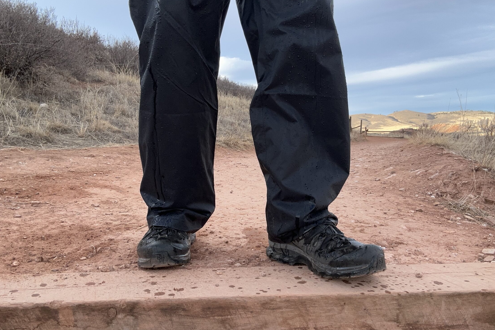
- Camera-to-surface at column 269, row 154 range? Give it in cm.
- 104.9 centimetres
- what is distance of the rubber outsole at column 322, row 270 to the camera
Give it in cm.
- 98.7 centimetres
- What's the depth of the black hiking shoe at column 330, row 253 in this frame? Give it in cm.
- 98.5 centimetres
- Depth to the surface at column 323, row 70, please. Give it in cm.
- 104.0 centimetres
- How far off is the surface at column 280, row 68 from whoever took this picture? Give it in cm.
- 102.5 centimetres
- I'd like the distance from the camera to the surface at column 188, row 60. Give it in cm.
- 106.0 centimetres
